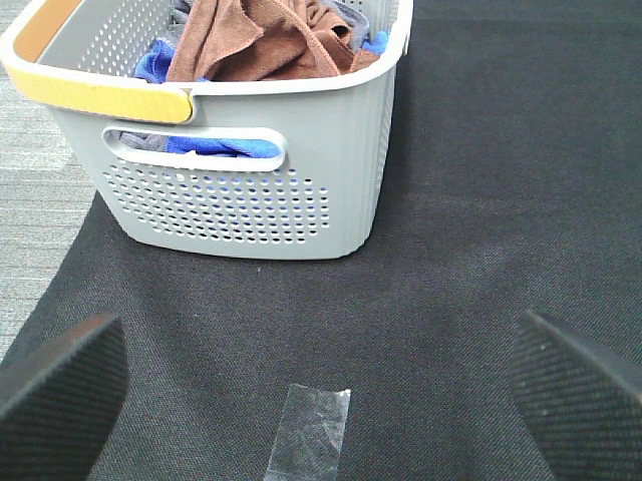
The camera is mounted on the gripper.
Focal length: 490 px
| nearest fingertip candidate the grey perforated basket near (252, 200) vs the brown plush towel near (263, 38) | grey perforated basket |
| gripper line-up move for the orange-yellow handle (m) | left 0.129 and up 0.036 |
